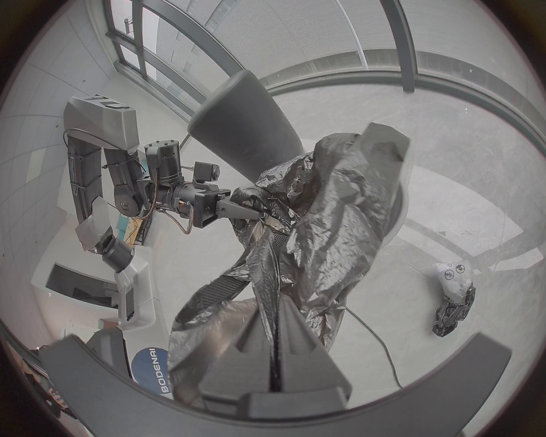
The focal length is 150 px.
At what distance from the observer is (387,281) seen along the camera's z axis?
329 mm

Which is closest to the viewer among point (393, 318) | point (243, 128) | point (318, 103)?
point (393, 318)

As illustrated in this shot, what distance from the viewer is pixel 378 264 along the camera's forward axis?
0.360 meters

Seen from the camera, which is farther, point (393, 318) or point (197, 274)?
point (197, 274)

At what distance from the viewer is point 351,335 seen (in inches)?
12.26

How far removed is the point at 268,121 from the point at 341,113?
17.10 inches

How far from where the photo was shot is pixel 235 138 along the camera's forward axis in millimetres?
438

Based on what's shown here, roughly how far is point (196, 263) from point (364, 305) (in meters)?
0.954

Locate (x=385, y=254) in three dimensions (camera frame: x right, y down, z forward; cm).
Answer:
(32.7, 10.3, 35.7)

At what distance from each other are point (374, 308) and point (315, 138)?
714 millimetres

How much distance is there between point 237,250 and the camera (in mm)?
714

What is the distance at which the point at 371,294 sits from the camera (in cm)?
34.2

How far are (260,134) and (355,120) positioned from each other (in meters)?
0.453

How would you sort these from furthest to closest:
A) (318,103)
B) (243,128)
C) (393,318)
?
(318,103), (243,128), (393,318)

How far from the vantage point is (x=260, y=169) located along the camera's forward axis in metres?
0.551

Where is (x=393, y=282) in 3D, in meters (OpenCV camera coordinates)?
(0.334, 0.177, 0.318)

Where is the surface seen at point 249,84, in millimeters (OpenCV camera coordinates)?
(-71, -411, 352)

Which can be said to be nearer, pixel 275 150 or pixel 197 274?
pixel 275 150

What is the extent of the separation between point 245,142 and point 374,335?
70.1 cm

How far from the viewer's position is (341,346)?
0.305 meters

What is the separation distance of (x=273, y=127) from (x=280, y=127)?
1.30 inches

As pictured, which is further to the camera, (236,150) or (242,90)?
(236,150)

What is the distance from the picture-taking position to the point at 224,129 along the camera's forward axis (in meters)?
0.407
